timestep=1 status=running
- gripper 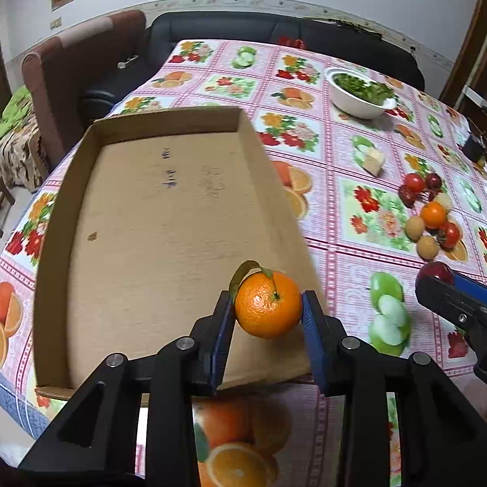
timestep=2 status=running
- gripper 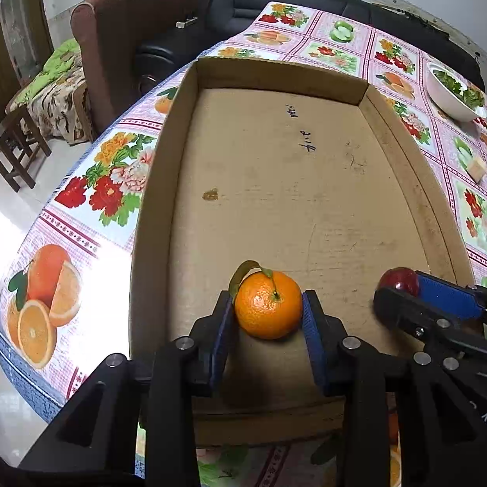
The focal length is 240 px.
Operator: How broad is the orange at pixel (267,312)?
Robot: The estimated width of the orange at pixel (267,312) is 0.037 meters.
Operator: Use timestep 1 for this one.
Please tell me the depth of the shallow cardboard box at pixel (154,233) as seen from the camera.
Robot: Along the camera's viewing axis, the shallow cardboard box at pixel (154,233) is 0.196 meters out.
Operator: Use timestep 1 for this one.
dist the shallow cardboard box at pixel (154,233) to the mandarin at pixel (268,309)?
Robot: The shallow cardboard box at pixel (154,233) and the mandarin at pixel (268,309) are 0.140 meters apart.
